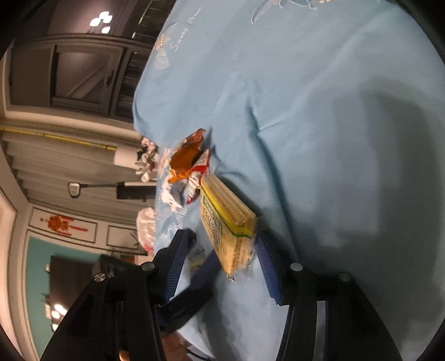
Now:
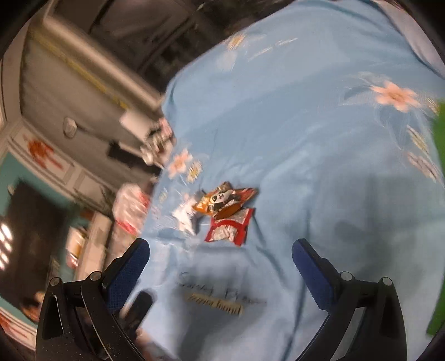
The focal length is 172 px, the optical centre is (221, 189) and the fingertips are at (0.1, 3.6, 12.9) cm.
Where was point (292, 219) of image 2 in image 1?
[239, 126]
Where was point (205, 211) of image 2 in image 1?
[177, 177]
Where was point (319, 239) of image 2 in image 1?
[266, 120]
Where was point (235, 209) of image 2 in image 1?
[193, 154]
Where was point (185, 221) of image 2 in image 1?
[171, 199]
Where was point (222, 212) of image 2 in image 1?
[182, 164]
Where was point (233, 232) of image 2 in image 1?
[197, 175]
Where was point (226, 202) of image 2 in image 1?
[181, 152]
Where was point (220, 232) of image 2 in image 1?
[190, 184]
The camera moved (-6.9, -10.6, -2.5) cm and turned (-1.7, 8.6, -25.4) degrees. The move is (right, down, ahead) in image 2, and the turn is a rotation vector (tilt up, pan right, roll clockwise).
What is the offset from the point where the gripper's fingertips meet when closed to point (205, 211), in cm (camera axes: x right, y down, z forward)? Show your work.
Match in image 1: (177, 177)
Lens distortion: small
With the camera's turn undone = (177, 177) rotated by (1.7, -8.6, 25.4) degrees = (160, 147)
Parallax in y = 147 - 211 = -64 px
Pixels from centre = 147 - 189 = -42 px
Depth = (focal length * move down - pixels from centre * move ahead) / parallax = (172 * (-10.6) - (-42) * (-2.5)) / (-64) = (-1823.2 - 105) / (-64) = -1928.2 / (-64) = 30.1 cm
Right of the camera = (x - centre x) * depth / focal length = (205 - 221) * 30.1 / 172 = -2.8 cm
Down from the camera = (y - centre y) * depth / focal length = (211 - 189) * 30.1 / 172 = 3.9 cm
Offset = (right, down, depth) - fingertips = (-2.8, 3.9, 30.1) - (0.1, 3.6, 12.9) = (-2.9, 0.3, 17.2) cm
Would the fingertips close on that exact spot? no
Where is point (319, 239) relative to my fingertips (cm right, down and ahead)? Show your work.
Match in image 1: (266, 120)
Lens distortion: too large to triangulate
Depth: about 17.2 cm
Right of the camera: about 11.5 cm
Down from the camera: about 5.8 cm
Offset = (right, down, depth) - fingertips = (11.5, 5.8, 17.2) - (0.1, 3.6, 12.9) = (11.4, 2.2, 4.3) cm
Would the fingertips close on that exact spot? no
